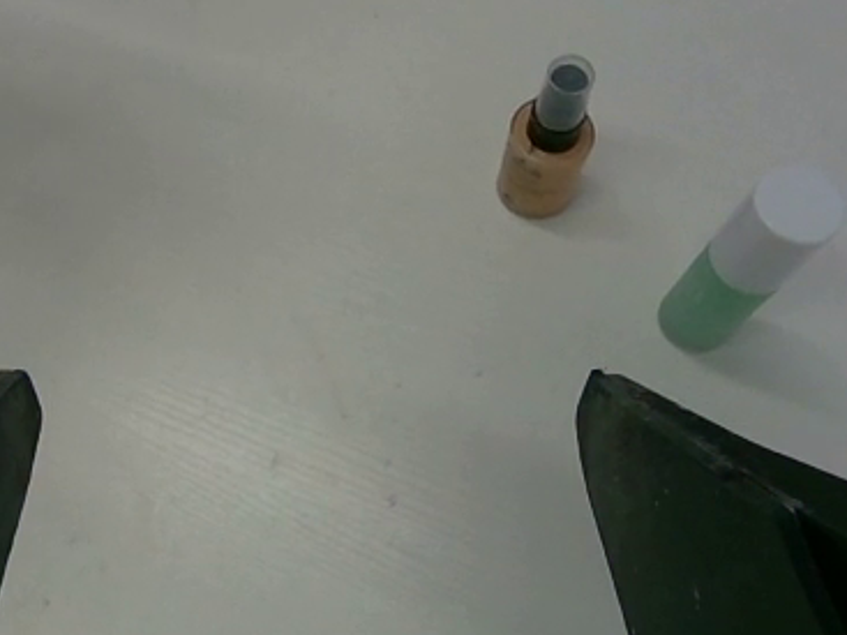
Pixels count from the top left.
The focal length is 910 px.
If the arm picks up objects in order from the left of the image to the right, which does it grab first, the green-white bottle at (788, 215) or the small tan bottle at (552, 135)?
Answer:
the small tan bottle
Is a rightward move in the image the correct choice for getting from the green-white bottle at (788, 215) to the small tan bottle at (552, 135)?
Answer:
no
